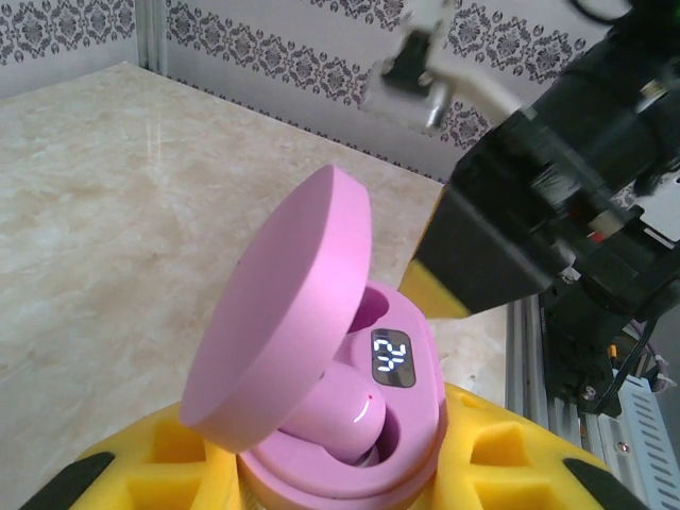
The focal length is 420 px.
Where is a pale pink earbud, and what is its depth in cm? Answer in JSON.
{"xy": [341, 414], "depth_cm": 6.9}
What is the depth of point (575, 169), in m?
0.153
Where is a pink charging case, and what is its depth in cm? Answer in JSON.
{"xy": [301, 310], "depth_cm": 5.7}
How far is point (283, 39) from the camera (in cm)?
70.4
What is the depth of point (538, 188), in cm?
15.8
